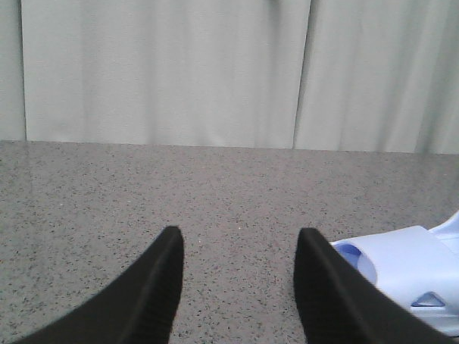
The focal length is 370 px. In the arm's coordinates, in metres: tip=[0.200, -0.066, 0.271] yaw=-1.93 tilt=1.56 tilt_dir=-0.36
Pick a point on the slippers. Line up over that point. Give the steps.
Slippers: at (416, 279)
Going straight down, the gripper lands: below the picture
Error right in the picture ≈ 0.152 m
Error up in the picture ≈ 0.141 m
Picture right, in the arm's axes = (cos(yaw), sin(yaw)) = (cos(-1.93), sin(-1.93)) = (-0.352, -0.936)
Picture up, in the arm's axes = (-sin(yaw), cos(yaw)) = (0.936, -0.352)
Move = error right × picture right + error up × picture up = 0.152 × (-0.352, -0.936) + 0.141 × (0.936, -0.352) = (0.078, -0.192) m
New position = tip + move = (0.200, -0.066) + (0.078, -0.192) = (0.278, -0.258) m
Length of the move = √(0.078² + (-0.192)²) = 0.207 m
Lined up to begin with (within 0.02 m)? 0.207 ≥ 0.02, so no
